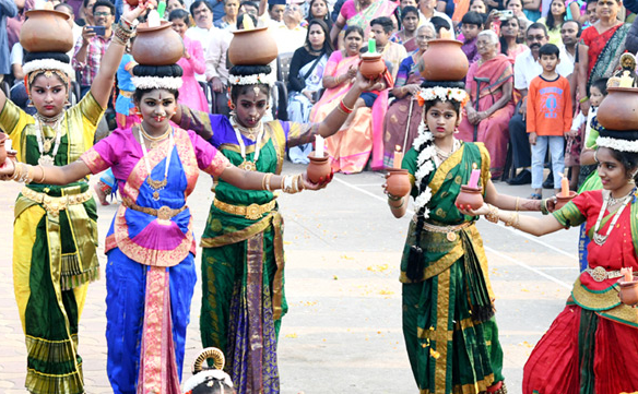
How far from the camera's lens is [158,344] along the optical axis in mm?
6118

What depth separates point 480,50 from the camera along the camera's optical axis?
47.2 feet

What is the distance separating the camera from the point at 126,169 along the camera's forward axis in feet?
20.2

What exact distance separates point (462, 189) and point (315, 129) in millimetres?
771

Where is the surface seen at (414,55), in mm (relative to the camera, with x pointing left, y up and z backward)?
(-972, 1451, -14348)

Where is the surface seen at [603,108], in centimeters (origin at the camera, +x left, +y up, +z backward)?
(-121, 38, -604)

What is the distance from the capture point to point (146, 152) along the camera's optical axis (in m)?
6.16

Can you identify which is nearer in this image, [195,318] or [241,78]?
[241,78]

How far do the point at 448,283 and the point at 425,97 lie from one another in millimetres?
887

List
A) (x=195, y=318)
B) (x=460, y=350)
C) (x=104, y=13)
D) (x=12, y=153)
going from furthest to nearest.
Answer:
(x=104, y=13) > (x=195, y=318) > (x=460, y=350) > (x=12, y=153)

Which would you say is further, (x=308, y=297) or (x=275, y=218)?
(x=308, y=297)

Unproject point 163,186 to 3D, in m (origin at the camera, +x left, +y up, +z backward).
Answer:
(0.70, 0.05, -6.15)

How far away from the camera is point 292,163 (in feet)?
52.7

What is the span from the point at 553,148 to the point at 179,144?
25.4 feet

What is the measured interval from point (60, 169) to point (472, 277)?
202cm

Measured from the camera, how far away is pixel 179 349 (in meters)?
6.26

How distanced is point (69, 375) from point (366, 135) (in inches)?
350

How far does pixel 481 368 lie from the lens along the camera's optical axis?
6.69m

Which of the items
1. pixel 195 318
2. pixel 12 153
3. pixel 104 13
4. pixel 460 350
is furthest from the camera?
pixel 104 13

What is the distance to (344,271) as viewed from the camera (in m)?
10.1

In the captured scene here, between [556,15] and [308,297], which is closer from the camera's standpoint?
[308,297]

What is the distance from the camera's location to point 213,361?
4.79m

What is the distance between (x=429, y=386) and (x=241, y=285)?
3.38ft
